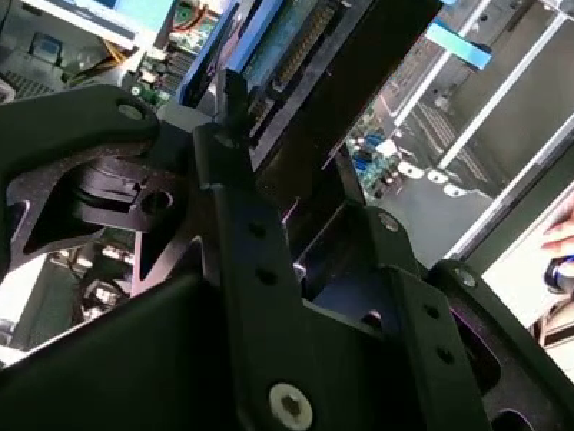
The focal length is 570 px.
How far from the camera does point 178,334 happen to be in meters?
0.077

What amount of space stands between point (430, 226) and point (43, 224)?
0.367 m

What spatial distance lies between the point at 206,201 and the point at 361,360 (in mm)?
36

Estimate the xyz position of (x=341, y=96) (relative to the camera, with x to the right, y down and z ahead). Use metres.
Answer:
(0.012, -0.027, 0.126)

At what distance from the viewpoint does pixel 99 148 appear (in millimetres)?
99

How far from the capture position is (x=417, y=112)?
1.437 feet

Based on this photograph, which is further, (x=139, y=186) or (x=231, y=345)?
(x=139, y=186)

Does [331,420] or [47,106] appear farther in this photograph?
[47,106]

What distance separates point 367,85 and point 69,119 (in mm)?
65

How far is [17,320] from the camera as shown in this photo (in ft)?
1.309

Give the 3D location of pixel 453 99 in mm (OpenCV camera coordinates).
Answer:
(142, -100, 490)

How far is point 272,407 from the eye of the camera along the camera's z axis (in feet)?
0.221

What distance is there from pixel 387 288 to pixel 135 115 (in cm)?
5.9

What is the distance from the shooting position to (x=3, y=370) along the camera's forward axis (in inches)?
2.45

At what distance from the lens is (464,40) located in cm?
27.8

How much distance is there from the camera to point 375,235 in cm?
12.1

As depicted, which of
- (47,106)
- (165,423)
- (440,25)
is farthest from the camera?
(440,25)

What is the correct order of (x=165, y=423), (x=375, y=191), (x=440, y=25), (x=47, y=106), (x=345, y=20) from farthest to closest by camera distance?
1. (x=375, y=191)
2. (x=440, y=25)
3. (x=345, y=20)
4. (x=47, y=106)
5. (x=165, y=423)

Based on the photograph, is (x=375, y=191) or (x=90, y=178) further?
(x=375, y=191)

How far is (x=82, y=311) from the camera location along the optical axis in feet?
1.464

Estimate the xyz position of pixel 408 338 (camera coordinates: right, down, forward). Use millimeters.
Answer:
(19, 19, 90)

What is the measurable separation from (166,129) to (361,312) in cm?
5.6

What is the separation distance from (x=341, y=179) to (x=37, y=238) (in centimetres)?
6.9
